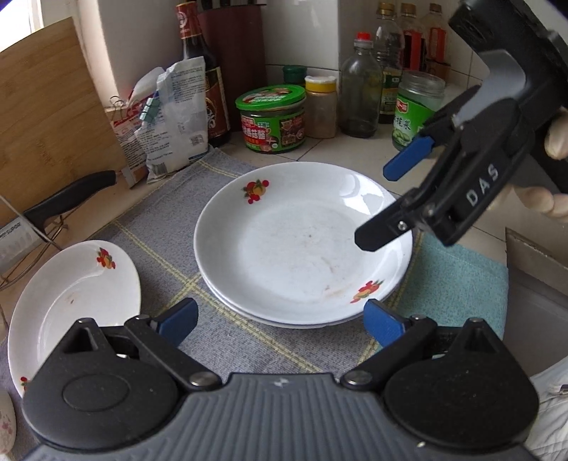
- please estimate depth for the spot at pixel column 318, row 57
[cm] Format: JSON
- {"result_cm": 35.8}
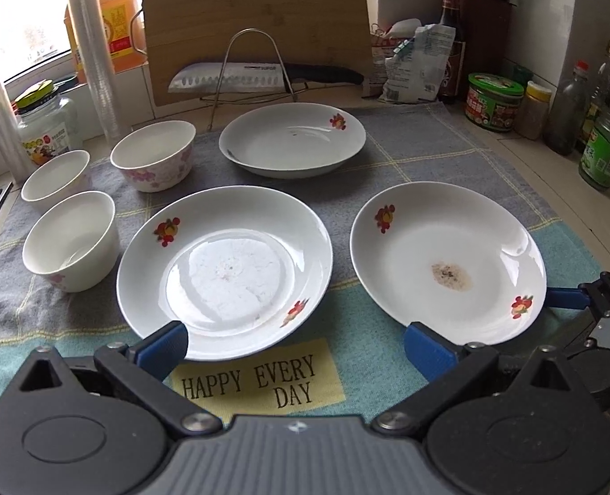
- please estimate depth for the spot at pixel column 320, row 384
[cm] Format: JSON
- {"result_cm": 21.8}
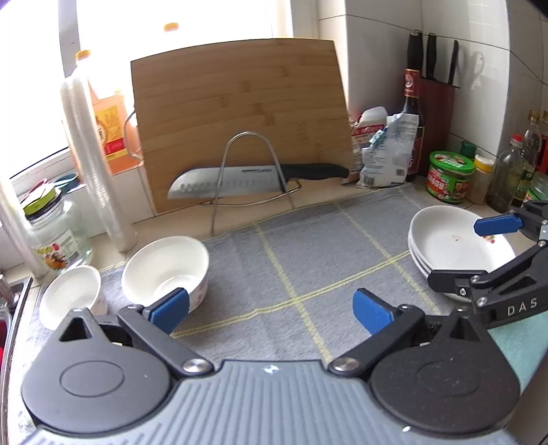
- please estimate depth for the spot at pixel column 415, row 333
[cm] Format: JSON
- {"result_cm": 7.8}
